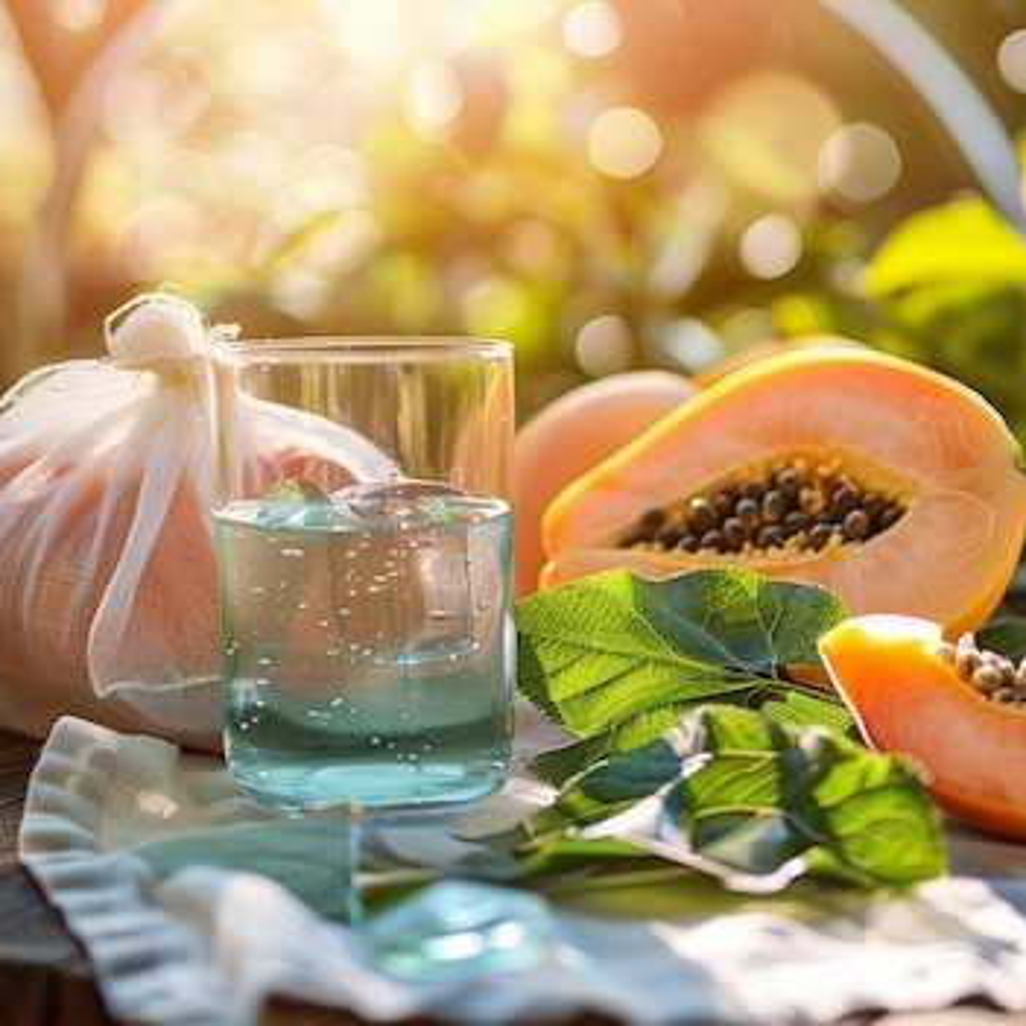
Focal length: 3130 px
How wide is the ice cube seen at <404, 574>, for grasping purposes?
Maybe 3.2 cm.

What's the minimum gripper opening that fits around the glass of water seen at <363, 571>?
Roughly 6.7 cm.

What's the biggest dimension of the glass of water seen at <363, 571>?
Probably 11.1 cm.

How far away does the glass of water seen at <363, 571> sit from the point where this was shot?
Looks like 72.9 cm.

